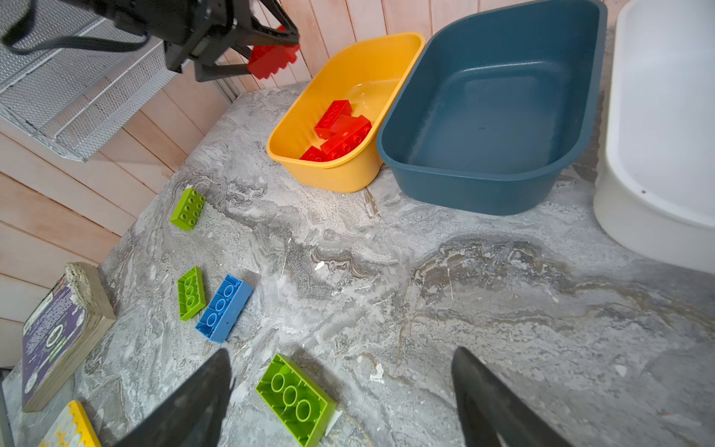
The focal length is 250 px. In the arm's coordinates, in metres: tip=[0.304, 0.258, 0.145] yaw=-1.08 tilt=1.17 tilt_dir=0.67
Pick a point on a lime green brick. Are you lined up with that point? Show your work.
Lime green brick: pixel (296, 398)
Going straight down, the gripper lands at: (413, 399)
Error right in the image ≈ -0.090 m
Error up in the image ≈ 0.001 m
Image right, in the arm's axes = (cos(yaw), sin(yaw)) = (cos(-1.08), sin(-1.08)) = (0.471, -0.882)
Image up, in the arm's axes = (-sin(yaw), cos(yaw)) = (0.882, 0.471)
Move = error right × image right + error up × image up = -0.090 × (0.471, -0.882) + 0.001 × (0.882, 0.471) = (-0.042, 0.080) m
New position = tip + move = (0.304, 0.258) + (-0.042, 0.080) = (0.262, 0.338) m
Length of the move = √((-0.042)² + 0.080²) = 0.090 m
Lined up (within 0.02 m)? 0.090 ≥ 0.02, so no
